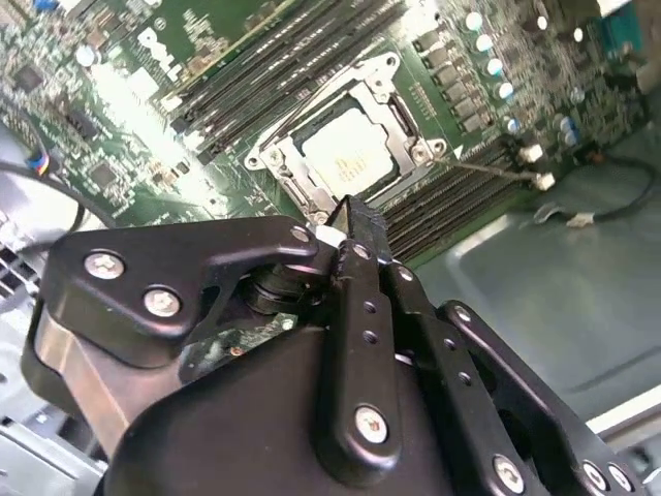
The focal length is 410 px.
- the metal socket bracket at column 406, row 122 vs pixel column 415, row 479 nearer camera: Pixel column 415, row 479
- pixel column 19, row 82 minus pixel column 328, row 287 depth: 9.4 centimetres
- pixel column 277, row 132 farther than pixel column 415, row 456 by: 15.3 centimetres
